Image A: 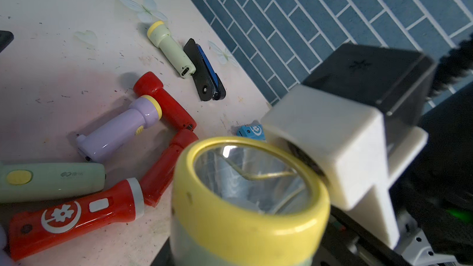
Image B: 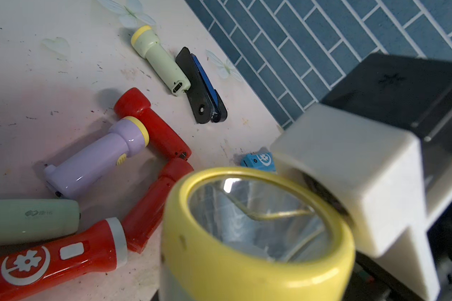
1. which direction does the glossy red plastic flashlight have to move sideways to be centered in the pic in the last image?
Right.
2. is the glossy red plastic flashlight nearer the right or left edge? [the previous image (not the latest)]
Left.
